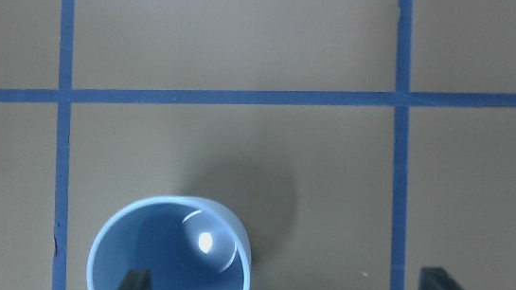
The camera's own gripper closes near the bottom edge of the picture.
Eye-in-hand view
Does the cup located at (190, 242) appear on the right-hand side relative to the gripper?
No.

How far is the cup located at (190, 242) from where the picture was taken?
308 mm.

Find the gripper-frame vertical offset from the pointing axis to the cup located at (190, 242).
Down: 40 mm.

